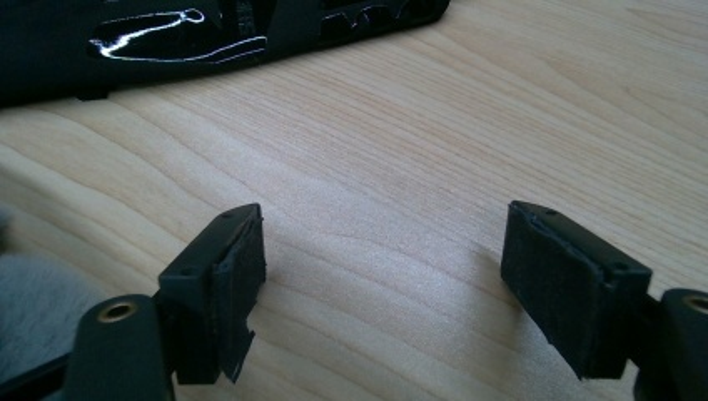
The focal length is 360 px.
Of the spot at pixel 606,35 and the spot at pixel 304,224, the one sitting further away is the spot at pixel 606,35.
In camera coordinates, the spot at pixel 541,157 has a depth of 13cm.
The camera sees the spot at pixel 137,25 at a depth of 14cm.
